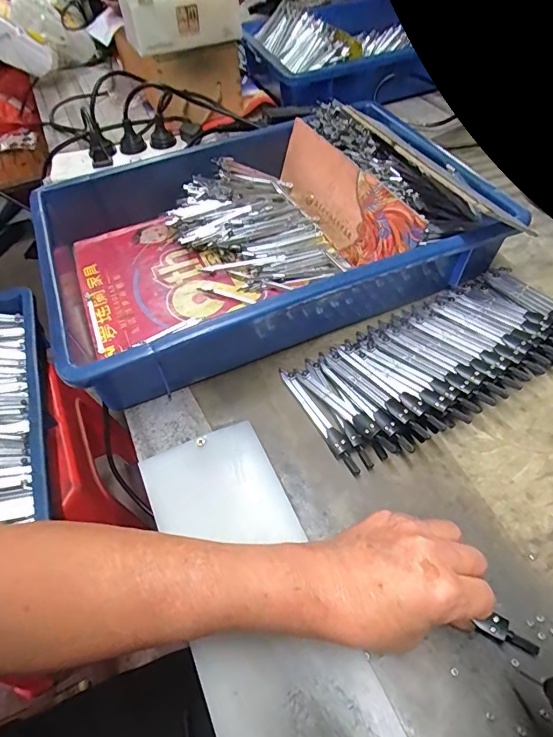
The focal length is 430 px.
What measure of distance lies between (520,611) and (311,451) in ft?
0.555

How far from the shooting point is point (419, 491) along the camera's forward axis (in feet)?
1.051

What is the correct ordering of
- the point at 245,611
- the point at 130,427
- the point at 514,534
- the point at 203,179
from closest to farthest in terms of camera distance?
1. the point at 245,611
2. the point at 514,534
3. the point at 130,427
4. the point at 203,179

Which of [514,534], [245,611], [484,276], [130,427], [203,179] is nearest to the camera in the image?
[245,611]

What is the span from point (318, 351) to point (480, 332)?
14.2 cm

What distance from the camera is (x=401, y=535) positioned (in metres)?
0.245

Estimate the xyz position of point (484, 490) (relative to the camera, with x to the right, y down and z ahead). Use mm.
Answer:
(154, 91, 317)

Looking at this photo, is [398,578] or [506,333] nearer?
[398,578]

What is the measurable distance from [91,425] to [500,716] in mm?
642

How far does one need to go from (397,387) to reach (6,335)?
1.754 feet

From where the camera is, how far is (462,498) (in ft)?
1.035

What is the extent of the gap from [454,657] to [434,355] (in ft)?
0.705

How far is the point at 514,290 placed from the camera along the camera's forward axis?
15.89 inches

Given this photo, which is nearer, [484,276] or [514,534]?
[514,534]

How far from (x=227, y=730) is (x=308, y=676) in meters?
0.051

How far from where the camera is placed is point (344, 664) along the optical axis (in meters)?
0.250

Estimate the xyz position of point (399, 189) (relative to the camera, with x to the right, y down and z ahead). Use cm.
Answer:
(11.6, -16.9, 40.5)

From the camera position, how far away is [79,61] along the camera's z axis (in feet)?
2.517

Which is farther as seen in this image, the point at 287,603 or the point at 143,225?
the point at 143,225

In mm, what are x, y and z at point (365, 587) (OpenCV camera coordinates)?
(48, 117, 229)

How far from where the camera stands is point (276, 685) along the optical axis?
0.806 feet

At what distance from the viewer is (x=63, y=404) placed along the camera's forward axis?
61.4cm

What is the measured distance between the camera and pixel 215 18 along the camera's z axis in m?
0.560
